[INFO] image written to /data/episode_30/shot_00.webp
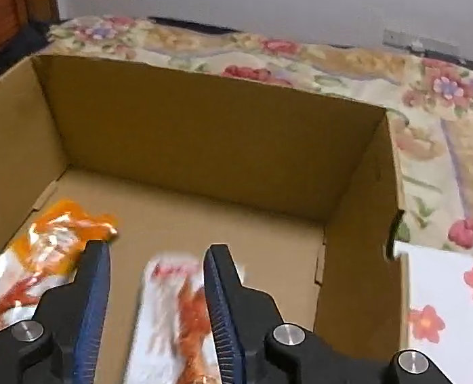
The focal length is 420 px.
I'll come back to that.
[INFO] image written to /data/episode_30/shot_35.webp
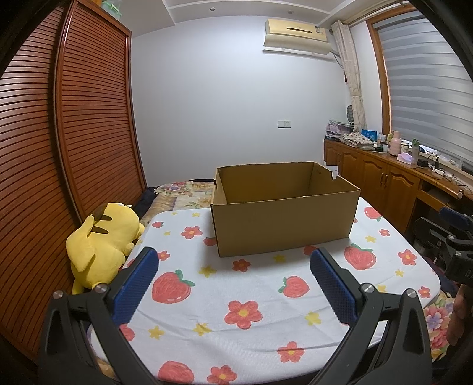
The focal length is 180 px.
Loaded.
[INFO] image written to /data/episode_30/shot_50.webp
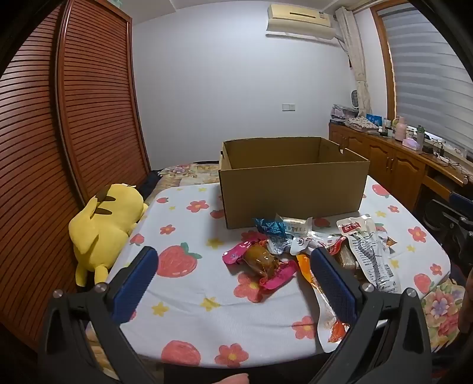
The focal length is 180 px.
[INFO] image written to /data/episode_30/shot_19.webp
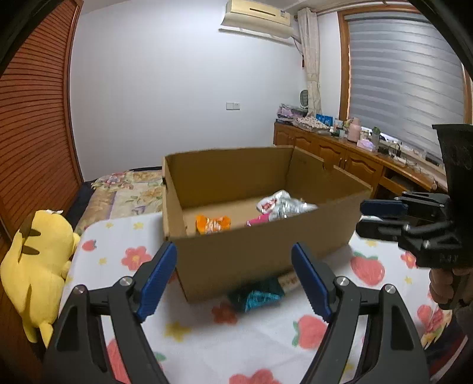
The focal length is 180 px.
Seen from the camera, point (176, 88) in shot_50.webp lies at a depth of 181.9 cm.
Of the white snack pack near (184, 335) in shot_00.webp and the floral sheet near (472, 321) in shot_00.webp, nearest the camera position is the white snack pack.
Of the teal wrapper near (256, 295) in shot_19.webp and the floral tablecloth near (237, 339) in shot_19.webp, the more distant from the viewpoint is the teal wrapper.
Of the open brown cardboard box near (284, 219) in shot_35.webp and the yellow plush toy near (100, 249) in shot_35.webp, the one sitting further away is the yellow plush toy.
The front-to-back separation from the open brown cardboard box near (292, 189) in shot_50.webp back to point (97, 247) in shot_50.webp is 16.6 cm.
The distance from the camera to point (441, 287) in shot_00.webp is 32.9 cm.
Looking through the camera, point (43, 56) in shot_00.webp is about 32.3 cm away.
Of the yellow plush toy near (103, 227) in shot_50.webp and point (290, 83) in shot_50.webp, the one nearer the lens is the yellow plush toy near (103, 227) in shot_50.webp.
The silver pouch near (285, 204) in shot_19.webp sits 32.0 cm from the camera.
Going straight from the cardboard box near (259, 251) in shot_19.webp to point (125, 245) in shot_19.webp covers 24.5 cm.
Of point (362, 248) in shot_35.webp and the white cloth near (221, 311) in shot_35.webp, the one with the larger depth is point (362, 248) in shot_35.webp.
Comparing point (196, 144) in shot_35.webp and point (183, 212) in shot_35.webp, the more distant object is point (196, 144) in shot_35.webp.
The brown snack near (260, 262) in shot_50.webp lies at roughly 23.6 cm from the camera.
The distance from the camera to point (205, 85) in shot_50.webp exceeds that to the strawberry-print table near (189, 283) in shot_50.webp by 159.1 cm.
